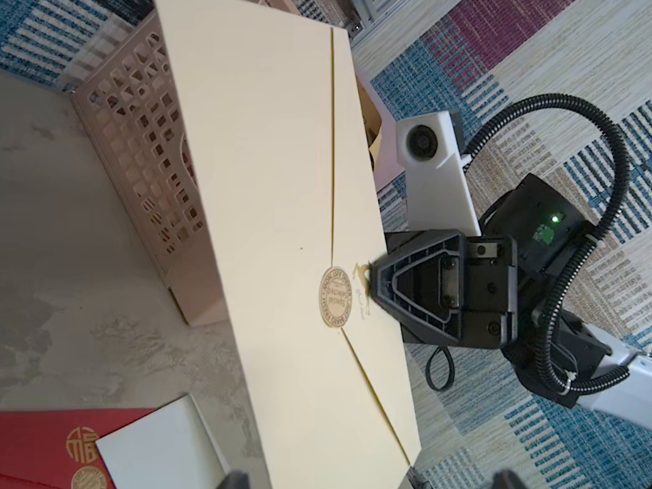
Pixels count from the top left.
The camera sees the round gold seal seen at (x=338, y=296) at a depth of 19.3 centimetres.
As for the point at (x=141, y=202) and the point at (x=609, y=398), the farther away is the point at (x=141, y=202).
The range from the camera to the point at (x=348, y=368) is 19.5 centimetres.
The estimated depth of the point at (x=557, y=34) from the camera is 66.4 centimetres.
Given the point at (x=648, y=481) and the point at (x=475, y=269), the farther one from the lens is the point at (x=648, y=481).
